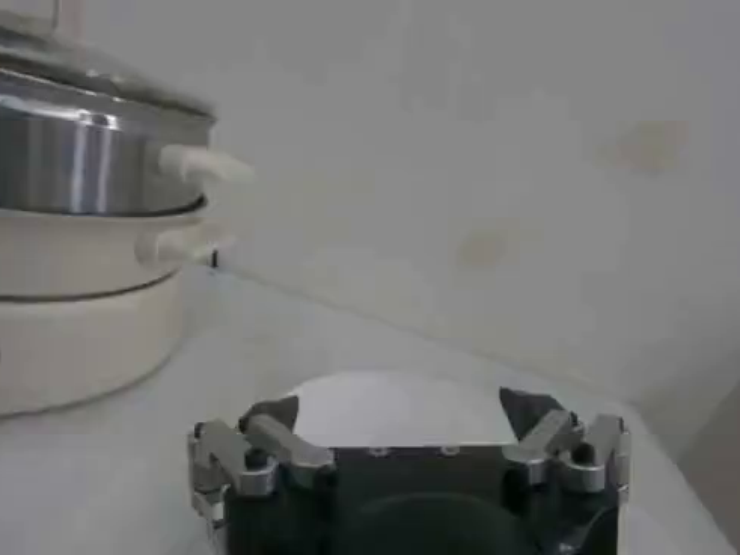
i need the depth for the spot at pixel <528, 70>
(Unit: cm) A rough figure will do.
Answer:
59 cm.
i need the depth for the spot at pixel <602, 85>
(Unit: cm) A rough figure will do.
Answer:
58 cm.
i need the depth for the spot at pixel <305, 147>
(Unit: cm) A rough figure will do.
Answer:
67 cm.
i need the depth for the spot at pixel <618, 26>
(Unit: cm) A rough figure will do.
Answer:
56 cm.
i need the depth for the spot at pixel <255, 349>
(Unit: cm) A rough figure will do.
Answer:
52 cm.
i need the depth for the spot at pixel <416, 192>
(Unit: cm) A rough figure will do.
Answer:
65 cm.
